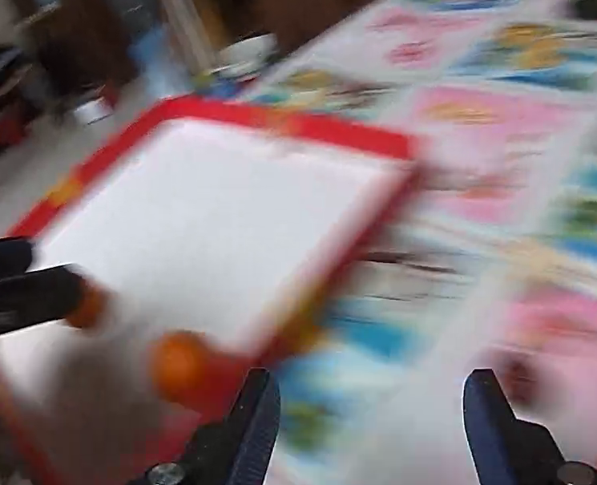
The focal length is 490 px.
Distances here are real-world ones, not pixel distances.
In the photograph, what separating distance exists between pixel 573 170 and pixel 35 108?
14.197 feet

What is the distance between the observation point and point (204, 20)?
2026mm

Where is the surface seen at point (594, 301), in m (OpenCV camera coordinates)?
(0.124, 0.025, 0.180)

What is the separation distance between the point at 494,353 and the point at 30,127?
4.297 metres

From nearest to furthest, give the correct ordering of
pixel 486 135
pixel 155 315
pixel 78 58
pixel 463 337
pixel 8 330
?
pixel 8 330
pixel 463 337
pixel 155 315
pixel 486 135
pixel 78 58

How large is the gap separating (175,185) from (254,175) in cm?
6.5

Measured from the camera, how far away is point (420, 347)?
0.650 feet

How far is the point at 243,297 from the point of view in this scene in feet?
0.817

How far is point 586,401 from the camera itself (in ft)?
0.498

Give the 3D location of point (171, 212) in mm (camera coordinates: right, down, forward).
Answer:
(-86, -20, 325)

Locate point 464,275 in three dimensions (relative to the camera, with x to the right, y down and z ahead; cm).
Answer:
(7.6, 1.5, 21.7)

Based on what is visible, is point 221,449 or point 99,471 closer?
point 221,449

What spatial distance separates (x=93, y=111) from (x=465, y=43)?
3.192m

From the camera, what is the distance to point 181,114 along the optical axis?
40.8 cm

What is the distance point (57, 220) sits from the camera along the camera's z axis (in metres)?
0.368

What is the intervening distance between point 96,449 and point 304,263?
14.1 cm

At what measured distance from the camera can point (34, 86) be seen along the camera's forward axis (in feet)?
10.620

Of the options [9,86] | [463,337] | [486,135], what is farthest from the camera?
[9,86]

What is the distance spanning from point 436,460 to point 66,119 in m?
3.909

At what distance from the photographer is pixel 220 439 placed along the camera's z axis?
88 mm

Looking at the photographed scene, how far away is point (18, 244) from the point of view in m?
0.198

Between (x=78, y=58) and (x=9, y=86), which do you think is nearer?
(x=9, y=86)

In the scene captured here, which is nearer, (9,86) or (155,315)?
(155,315)
